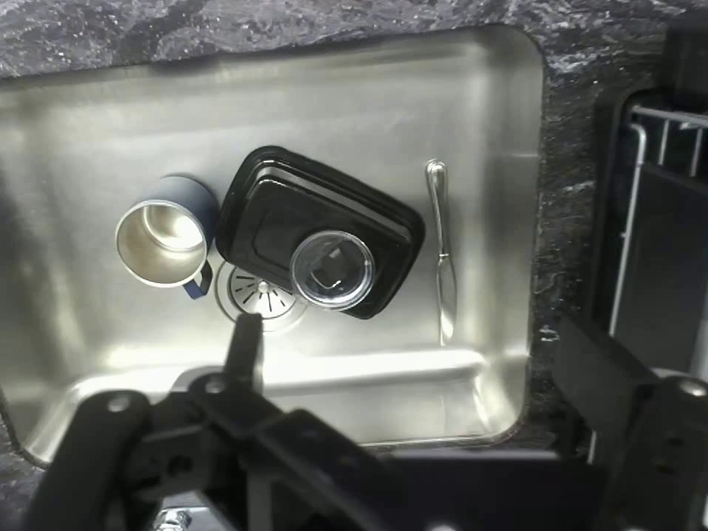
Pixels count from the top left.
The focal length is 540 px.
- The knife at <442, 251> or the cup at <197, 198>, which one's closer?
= cup
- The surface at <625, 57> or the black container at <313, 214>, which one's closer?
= surface at <625, 57>
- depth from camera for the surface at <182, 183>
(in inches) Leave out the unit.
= 21.7
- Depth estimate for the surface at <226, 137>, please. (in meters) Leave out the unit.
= 0.563
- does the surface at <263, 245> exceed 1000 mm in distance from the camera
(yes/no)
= No
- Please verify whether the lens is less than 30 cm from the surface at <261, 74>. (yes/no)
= No
